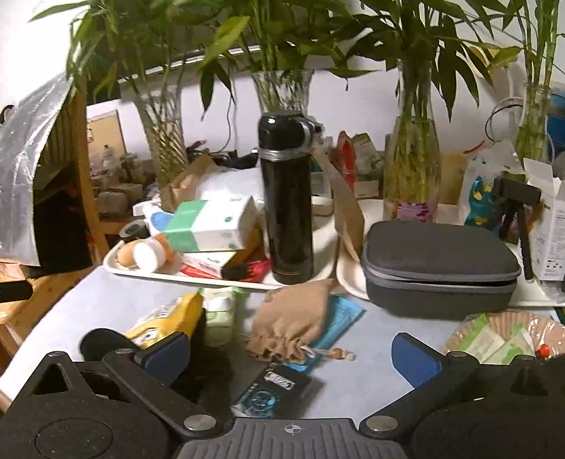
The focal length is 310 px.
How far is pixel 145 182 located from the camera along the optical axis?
44.19 inches

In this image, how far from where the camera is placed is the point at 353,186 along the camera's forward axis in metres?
0.815

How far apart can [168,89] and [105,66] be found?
15.5 centimetres

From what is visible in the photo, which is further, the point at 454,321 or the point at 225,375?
the point at 454,321

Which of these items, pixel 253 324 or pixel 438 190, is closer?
pixel 253 324

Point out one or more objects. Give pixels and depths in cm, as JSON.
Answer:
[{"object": "green-white wipes pack", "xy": [220, 314], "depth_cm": 38.1}, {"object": "woven basket", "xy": [544, 337], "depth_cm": 26.5}, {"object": "white tray", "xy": [139, 271], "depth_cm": 50.0}, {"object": "small dark packet", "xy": [274, 390], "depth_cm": 27.4}, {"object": "grey zip case", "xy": [437, 271], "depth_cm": 31.9}, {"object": "tan drawstring pouch", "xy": [292, 324], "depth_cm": 34.9}]

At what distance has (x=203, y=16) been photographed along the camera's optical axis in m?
0.468

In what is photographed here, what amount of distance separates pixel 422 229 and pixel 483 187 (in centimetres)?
15.4

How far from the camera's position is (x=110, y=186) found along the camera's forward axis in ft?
3.431

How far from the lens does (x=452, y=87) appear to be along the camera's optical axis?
1.625 feet

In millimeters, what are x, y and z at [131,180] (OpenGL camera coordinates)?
(-589, 202, -1106)

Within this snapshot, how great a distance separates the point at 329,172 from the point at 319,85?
63.9cm

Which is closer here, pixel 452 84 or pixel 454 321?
pixel 454 321

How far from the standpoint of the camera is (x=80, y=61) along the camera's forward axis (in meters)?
0.412

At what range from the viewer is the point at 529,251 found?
15.04 inches

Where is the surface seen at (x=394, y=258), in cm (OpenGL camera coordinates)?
(13.5, -3.3, -35.7)

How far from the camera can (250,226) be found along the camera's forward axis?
48.1cm

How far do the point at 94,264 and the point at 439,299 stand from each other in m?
0.805
